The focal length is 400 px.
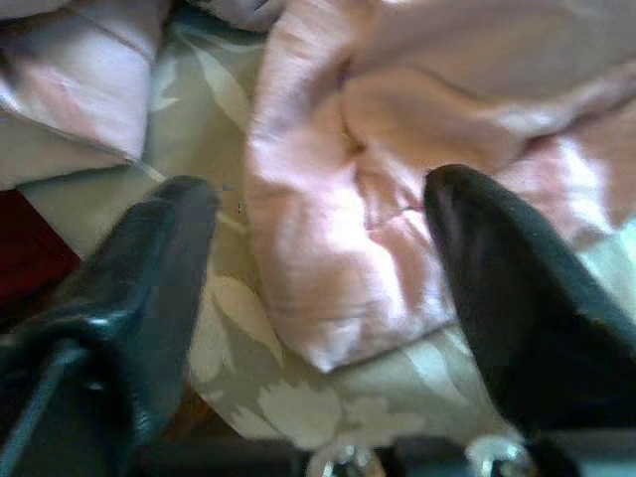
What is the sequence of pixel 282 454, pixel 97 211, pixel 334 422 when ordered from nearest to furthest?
pixel 282 454 → pixel 334 422 → pixel 97 211

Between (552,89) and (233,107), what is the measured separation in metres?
0.101

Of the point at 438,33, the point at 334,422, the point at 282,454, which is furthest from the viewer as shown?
the point at 334,422

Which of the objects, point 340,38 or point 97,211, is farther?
point 97,211

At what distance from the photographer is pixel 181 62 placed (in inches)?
5.86

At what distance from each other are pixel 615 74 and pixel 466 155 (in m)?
0.044

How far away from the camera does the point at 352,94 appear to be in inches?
4.66

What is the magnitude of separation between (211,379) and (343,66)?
4.71 inches

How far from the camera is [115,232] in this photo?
0.067m

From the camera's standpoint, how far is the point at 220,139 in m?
0.142

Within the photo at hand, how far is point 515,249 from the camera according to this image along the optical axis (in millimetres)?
64

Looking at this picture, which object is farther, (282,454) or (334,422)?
(334,422)

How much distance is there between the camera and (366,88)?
0.117 m

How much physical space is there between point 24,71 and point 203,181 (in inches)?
3.70

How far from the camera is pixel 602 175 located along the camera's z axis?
0.116m

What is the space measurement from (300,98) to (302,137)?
1.2 cm

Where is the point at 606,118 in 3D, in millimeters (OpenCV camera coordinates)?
(86, -34, 115)

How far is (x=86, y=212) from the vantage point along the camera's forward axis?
0.524 feet

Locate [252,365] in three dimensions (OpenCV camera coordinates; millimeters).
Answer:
(-21, 45, 139)

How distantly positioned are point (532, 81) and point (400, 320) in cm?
7.5

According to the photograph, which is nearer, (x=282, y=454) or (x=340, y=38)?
(x=282, y=454)

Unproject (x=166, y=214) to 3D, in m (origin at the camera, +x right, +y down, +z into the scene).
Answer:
(-0.026, -0.004, 0.070)

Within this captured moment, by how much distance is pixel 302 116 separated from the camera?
0.118 m
